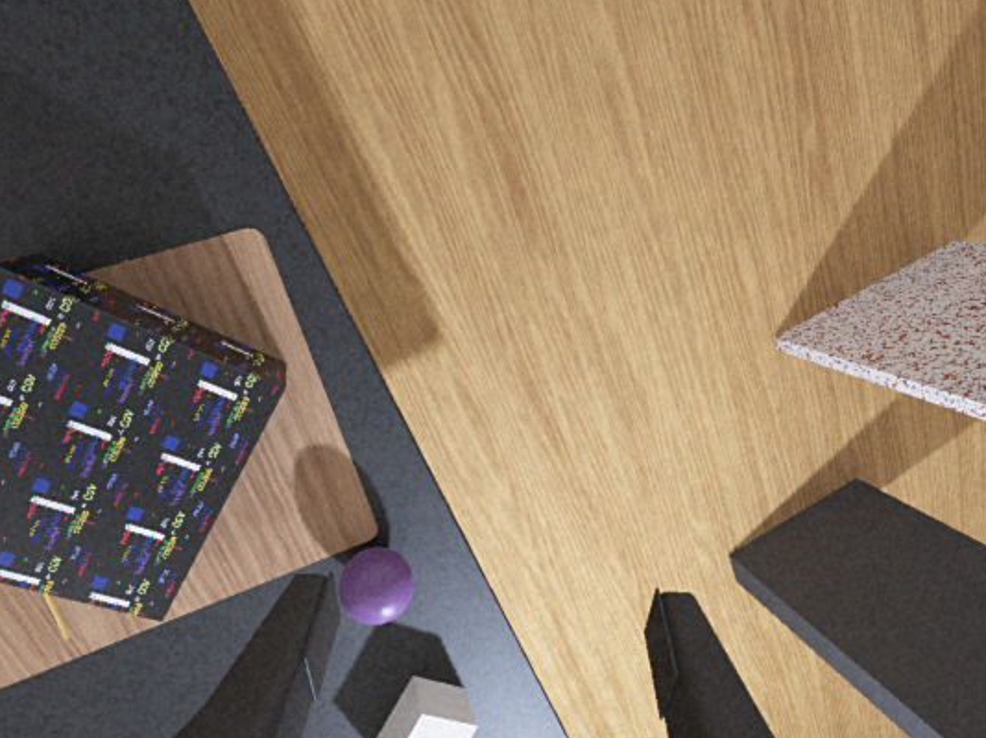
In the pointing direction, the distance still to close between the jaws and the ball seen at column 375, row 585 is 20.7 cm.
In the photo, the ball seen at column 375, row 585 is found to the left of the gripper.
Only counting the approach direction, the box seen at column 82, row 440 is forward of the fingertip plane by 18.7 cm.
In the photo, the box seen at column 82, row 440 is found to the left of the gripper.
